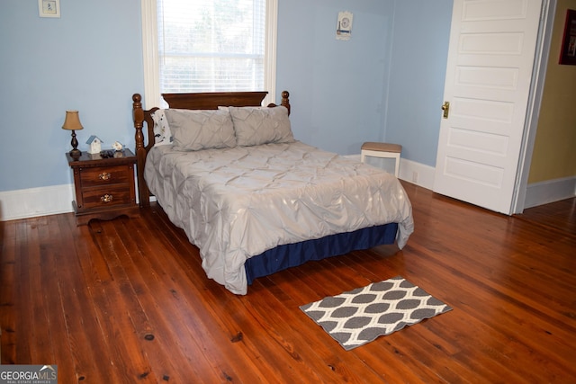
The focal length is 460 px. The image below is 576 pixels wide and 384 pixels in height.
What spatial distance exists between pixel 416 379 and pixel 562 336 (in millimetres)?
990

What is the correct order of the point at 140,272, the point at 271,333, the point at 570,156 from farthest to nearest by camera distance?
the point at 570,156 → the point at 140,272 → the point at 271,333

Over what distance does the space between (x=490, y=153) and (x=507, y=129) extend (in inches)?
11.6

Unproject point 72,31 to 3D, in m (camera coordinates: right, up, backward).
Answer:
(-1.80, 1.34, -3.82)

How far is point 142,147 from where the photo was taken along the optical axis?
4230mm

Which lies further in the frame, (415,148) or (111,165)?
(415,148)

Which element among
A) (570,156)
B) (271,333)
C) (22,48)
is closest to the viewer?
(271,333)

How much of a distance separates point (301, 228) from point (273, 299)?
0.49 m

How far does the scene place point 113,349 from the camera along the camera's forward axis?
7.58 ft

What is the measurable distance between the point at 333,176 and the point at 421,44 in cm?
274

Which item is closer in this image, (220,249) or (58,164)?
(220,249)

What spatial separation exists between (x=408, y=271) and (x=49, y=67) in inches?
130

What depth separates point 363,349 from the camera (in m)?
2.38

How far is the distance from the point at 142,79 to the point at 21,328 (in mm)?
2500

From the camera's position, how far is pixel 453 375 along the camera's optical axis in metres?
2.20

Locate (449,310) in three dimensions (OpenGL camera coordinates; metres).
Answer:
(0.97, -0.72, -2.76)

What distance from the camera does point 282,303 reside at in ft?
9.18

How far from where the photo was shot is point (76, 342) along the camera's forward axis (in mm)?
2348

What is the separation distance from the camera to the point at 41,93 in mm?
3822

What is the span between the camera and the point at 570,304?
2.88 meters

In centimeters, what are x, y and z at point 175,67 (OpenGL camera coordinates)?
(-106, 118, -434)

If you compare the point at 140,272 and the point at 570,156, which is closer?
the point at 140,272

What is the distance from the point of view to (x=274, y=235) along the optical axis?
114 inches
